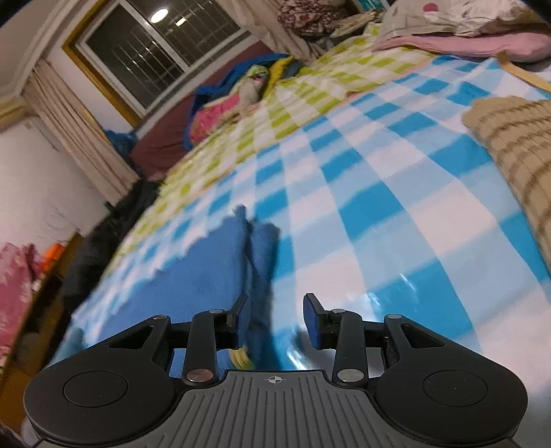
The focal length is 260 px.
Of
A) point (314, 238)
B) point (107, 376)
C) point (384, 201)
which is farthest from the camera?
point (314, 238)

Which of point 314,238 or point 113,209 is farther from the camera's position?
point 113,209

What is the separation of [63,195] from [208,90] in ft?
5.399

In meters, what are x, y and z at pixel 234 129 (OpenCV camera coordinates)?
(-0.167, -0.427, 0.939)

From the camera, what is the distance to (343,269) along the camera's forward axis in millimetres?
198

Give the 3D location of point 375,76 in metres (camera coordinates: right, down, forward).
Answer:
(0.231, -0.379, 0.484)

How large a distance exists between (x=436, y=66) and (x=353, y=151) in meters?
0.326

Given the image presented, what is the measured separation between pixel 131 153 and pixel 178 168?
1416 millimetres

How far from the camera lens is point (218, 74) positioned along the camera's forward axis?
5.590 ft

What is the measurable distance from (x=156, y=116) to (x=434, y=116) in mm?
2390

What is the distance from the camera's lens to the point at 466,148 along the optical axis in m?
0.188

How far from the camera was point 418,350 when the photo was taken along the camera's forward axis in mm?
62

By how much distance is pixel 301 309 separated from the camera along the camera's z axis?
19.6 centimetres

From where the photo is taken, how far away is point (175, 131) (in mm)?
1939

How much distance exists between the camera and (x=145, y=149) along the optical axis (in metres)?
2.061

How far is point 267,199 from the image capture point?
36.9 cm

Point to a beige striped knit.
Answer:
(517, 151)
